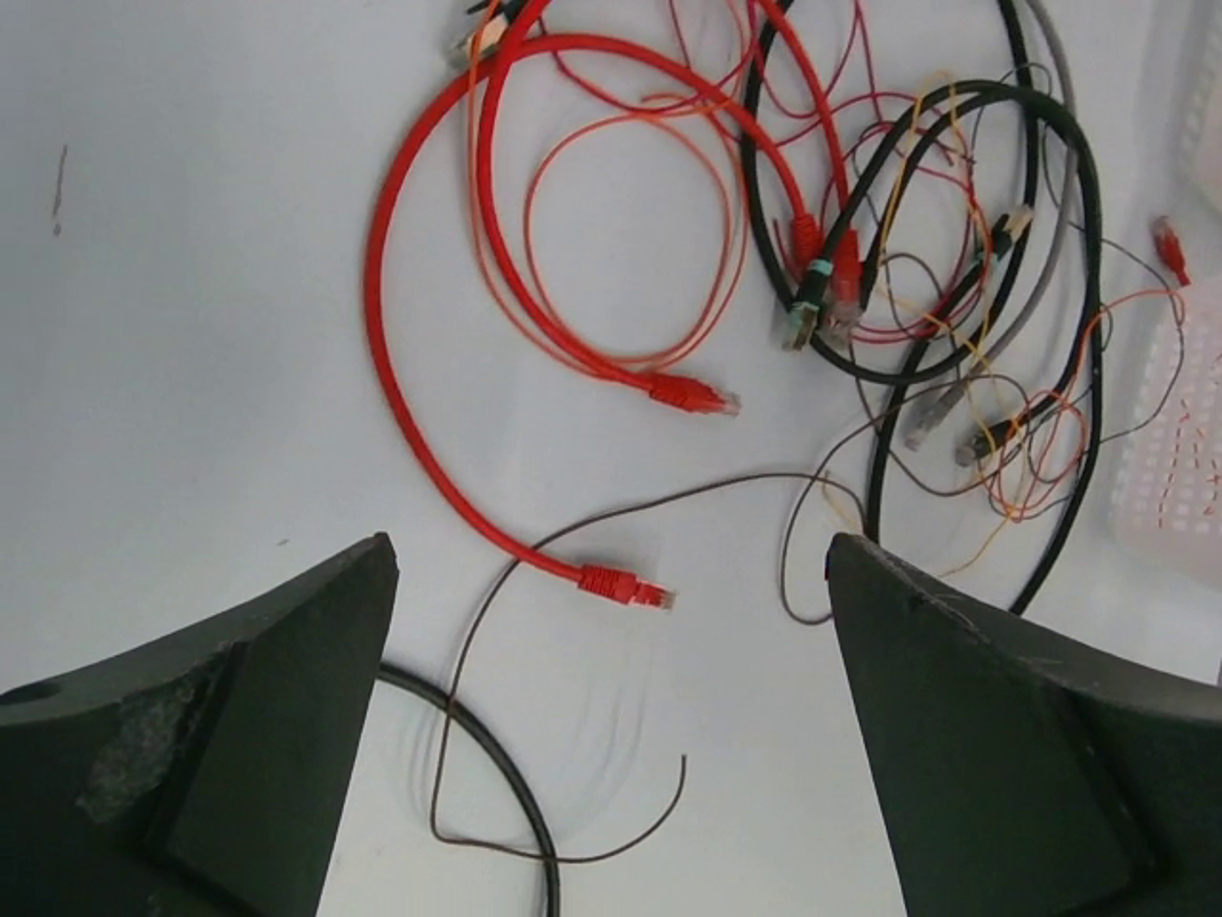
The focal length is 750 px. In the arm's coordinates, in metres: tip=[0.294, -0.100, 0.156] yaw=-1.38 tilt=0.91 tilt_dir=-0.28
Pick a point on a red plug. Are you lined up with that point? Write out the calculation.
Red plug: at (613, 583)
Where the gripper would land if it went straight down: (414, 480)
Gap right in the image: about 0.078 m
Gap up in the image: about -0.047 m
Image right, in the arm's axes = (cos(yaw), sin(yaw)) = (cos(-1.38), sin(-1.38)) = (0.190, -0.982)
Image up, in the arm's axes = (-sin(yaw), cos(yaw)) = (0.982, 0.190)
Move = gap right * image right + gap up * image up = 0.078 * (0.190, -0.982) + (-0.047) * (0.982, 0.190) = (-0.031, -0.086) m
Goal = tip + move = (0.294, -0.100) + (-0.031, -0.086) = (0.263, -0.186) m
Distance to move = sqrt((-0.031)^2 + (-0.086)^2) = 0.091 m
Lined up (within 0.02 m)? 0.091 >= 0.02, so no
